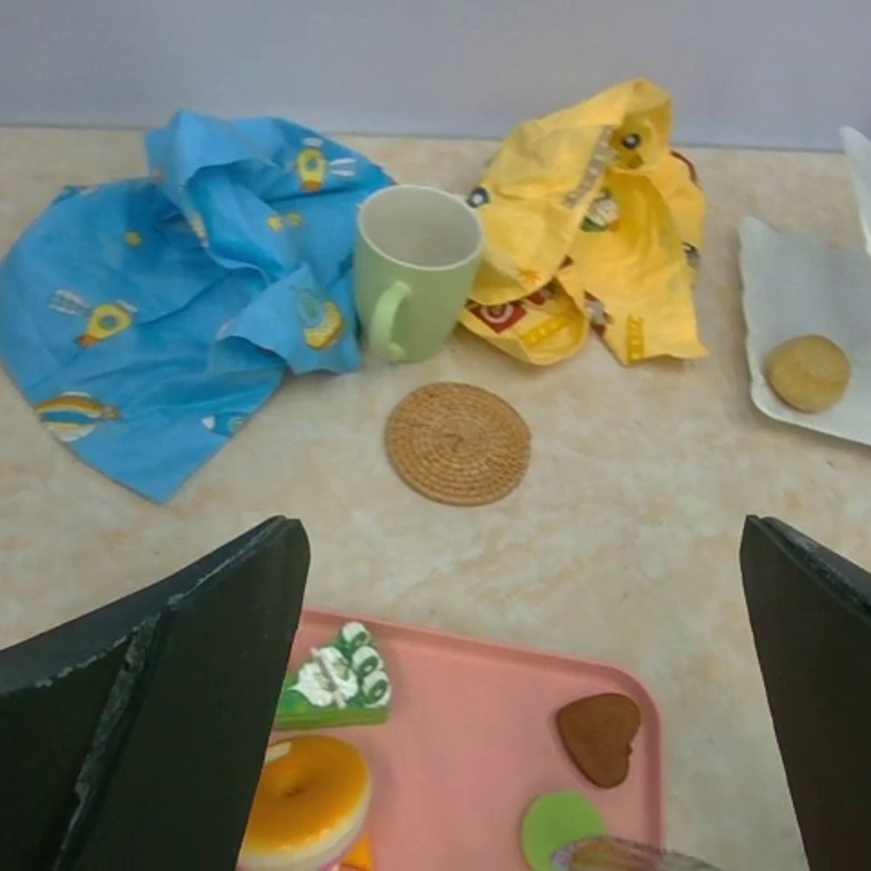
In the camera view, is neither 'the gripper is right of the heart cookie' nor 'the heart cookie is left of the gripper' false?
no
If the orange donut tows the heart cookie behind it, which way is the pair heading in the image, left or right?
left
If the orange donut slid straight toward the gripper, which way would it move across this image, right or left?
right
